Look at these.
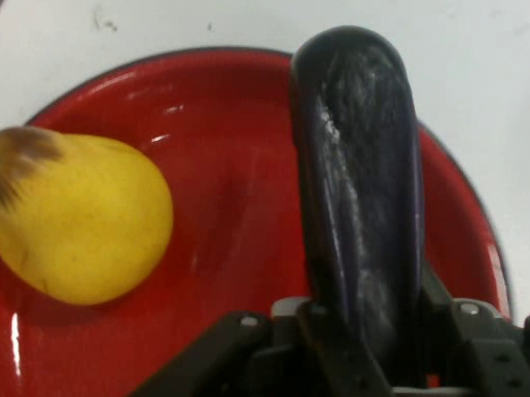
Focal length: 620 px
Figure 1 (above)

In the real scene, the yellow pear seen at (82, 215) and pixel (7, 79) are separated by 13.2 cm, point to point.
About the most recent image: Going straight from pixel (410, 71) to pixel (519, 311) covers 13.0 cm.
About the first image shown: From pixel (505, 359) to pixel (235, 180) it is 21.2 cm.
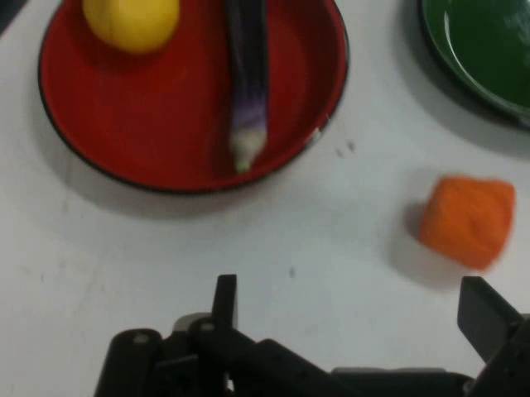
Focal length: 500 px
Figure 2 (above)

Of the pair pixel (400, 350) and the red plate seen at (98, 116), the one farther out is the red plate seen at (98, 116).
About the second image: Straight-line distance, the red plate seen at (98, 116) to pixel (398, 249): 25.7 cm.
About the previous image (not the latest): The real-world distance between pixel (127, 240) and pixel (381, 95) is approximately 14.8 cm.
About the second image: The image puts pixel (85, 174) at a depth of 39.2 cm.
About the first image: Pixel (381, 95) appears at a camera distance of 15.6 cm.
